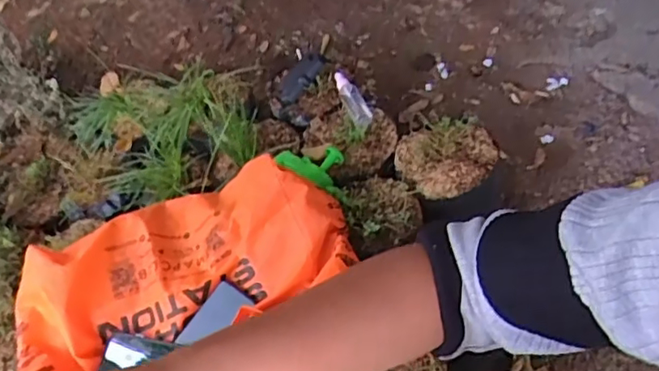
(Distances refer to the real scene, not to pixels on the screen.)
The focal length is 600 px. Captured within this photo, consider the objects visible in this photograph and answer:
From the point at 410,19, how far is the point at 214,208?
670mm

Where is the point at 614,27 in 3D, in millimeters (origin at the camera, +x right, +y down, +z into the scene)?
(548, -304, 1145)

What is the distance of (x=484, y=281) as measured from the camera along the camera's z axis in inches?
13.67

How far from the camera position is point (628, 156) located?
3.302 feet

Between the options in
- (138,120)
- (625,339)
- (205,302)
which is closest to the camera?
(625,339)

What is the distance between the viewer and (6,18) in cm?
157.5

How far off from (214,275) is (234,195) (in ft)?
0.372

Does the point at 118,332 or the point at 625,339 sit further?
the point at 118,332

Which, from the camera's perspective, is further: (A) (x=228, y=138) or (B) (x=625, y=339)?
(A) (x=228, y=138)

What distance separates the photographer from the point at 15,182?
1.073m

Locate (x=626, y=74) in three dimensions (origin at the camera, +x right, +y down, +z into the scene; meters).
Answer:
(0.545, -0.205, 1.094)

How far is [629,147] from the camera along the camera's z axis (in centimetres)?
101.5

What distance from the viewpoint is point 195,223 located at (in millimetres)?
840

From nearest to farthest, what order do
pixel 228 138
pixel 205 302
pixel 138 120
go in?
pixel 205 302 → pixel 228 138 → pixel 138 120

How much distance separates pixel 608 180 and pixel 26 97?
1.012 m

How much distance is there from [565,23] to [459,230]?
0.936 m

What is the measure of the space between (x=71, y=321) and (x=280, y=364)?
0.551 metres

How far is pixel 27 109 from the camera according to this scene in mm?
1058

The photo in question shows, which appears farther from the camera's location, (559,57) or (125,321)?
(559,57)

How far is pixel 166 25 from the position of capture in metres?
1.387

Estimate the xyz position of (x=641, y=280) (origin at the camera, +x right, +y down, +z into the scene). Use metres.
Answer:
(0.149, 0.045, 0.284)

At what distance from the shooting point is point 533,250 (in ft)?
1.091

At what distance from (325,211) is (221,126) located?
28.1 centimetres
